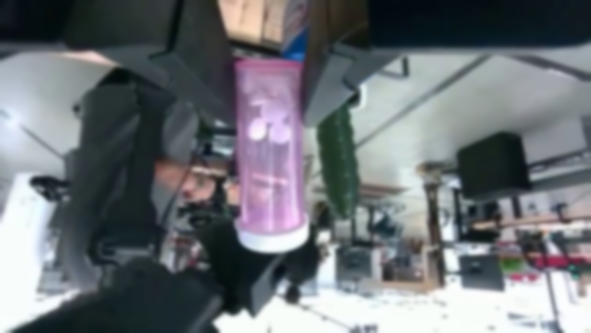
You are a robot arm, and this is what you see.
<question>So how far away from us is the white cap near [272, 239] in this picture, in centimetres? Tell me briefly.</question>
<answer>The depth is 10.0 centimeters.</answer>
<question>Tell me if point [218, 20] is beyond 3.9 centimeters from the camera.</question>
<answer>Yes</answer>
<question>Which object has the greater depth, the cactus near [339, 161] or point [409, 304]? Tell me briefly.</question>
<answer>That's point [409, 304].</answer>
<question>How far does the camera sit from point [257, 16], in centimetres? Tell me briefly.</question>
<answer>Around 54.7 centimeters.</answer>
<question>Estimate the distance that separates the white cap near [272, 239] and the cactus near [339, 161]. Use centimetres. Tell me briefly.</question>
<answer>It's about 40.5 centimeters.</answer>
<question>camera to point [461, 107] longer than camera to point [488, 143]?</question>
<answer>No</answer>
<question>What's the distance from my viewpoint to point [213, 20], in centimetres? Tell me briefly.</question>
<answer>Roughly 8.0 centimeters from the viewpoint.</answer>
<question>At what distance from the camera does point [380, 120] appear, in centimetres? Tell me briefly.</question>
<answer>The depth is 278.5 centimeters.</answer>
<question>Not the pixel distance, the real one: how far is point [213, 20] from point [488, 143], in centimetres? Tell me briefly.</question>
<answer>It comes to 355.0 centimeters.</answer>
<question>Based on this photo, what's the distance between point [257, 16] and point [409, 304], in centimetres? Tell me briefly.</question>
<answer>~562.0 centimeters</answer>
